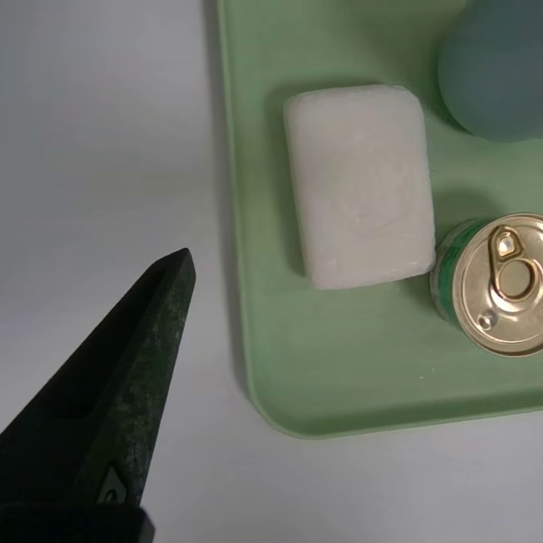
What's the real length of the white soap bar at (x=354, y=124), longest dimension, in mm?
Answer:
approximately 85 millimeters
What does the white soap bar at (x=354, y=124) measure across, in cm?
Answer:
approximately 6.0 centimeters
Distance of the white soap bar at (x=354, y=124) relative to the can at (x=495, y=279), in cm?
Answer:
approximately 9.2 centimeters
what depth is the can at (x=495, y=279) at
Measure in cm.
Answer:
approximately 22.2 centimeters
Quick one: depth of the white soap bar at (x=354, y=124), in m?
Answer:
approximately 0.211 meters
